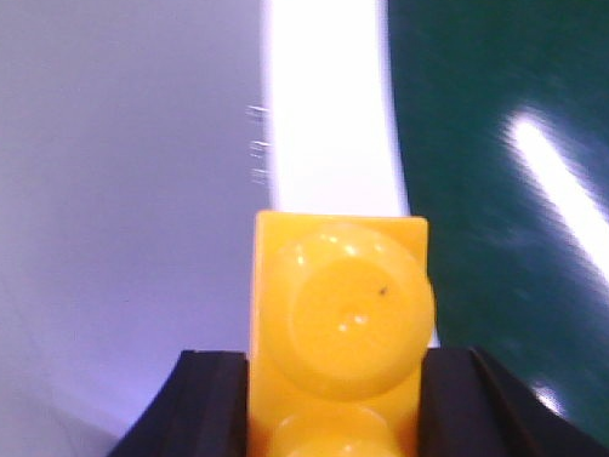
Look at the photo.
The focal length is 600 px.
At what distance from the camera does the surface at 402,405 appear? 10.5cm
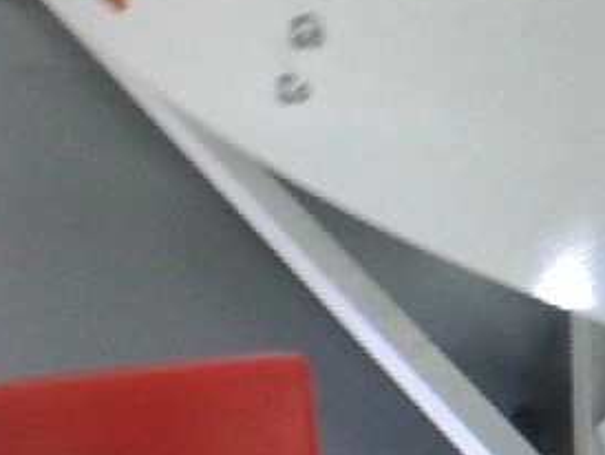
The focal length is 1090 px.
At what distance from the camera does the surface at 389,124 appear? 54.9cm
